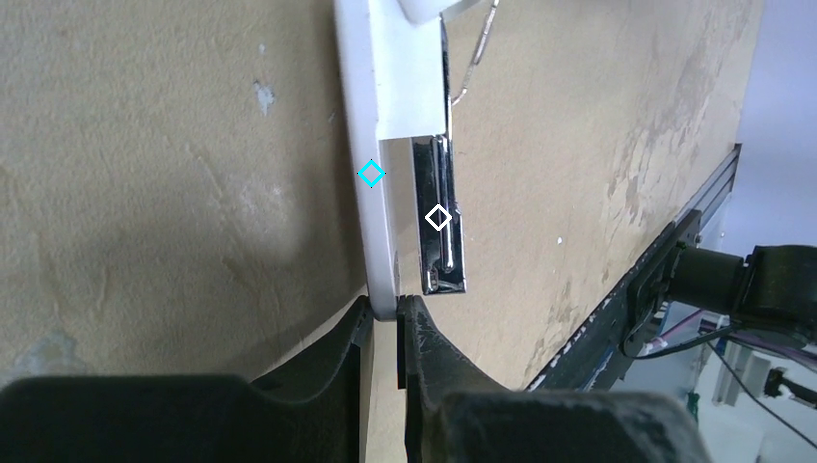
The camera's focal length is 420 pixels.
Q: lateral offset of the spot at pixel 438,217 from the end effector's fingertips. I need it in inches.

0.6 in to the right.

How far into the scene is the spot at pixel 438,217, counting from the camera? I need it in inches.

5.3 in.

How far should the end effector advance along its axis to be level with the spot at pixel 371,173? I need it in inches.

0.4 in.

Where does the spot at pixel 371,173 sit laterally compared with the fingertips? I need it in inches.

0.2 in to the left.

